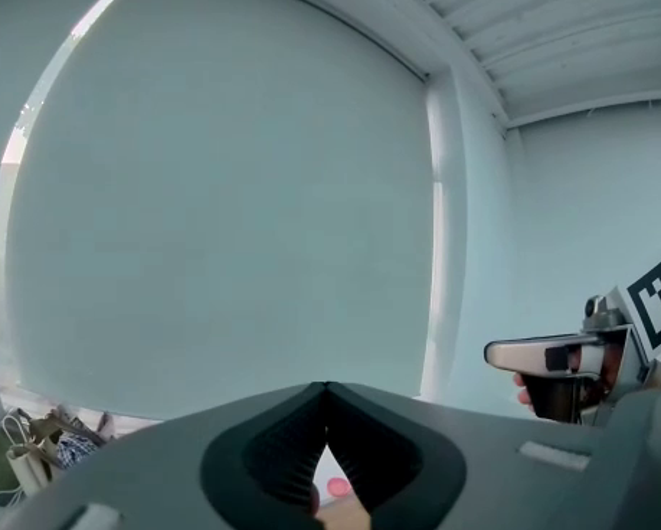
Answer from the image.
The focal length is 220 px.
The point at (353,210) lies at roughly 81.7 cm from the camera.
The point at (346,173) lies at roughly 80.6 cm from the camera.
The point at (209,329) lies at roughly 57.2 cm from the camera.
